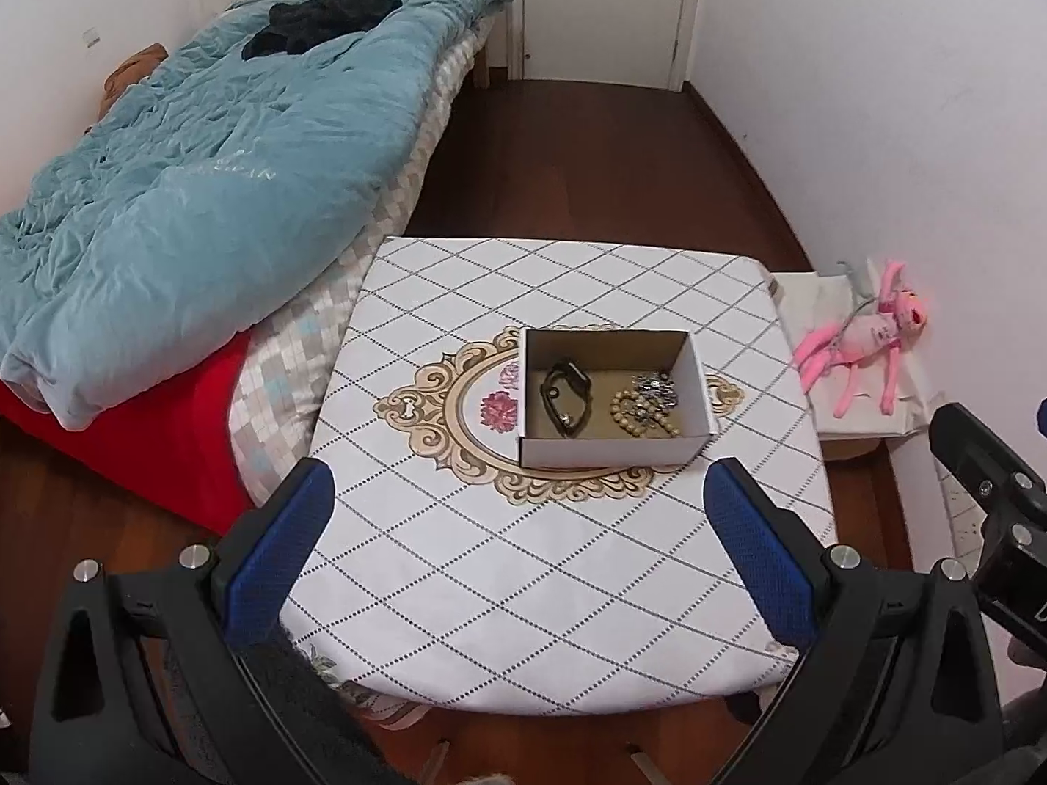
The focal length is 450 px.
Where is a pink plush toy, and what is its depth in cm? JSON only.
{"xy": [857, 339], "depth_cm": 76.2}
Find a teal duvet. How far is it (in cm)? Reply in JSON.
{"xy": [229, 177], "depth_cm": 45.8}
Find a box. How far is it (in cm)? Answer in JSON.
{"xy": [616, 356], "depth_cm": 47.5}
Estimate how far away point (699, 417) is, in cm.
40.3
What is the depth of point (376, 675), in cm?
29.3
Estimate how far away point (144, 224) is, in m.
0.38
